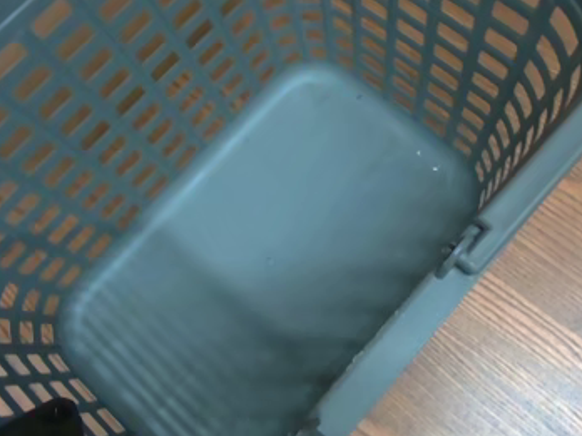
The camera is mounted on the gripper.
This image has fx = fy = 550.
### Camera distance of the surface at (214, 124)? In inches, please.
19.7 inches

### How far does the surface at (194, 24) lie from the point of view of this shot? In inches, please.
15.4 inches

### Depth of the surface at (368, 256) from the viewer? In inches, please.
18.3 inches

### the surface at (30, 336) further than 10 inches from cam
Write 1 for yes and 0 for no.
1

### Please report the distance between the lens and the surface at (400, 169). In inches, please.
19.0 inches

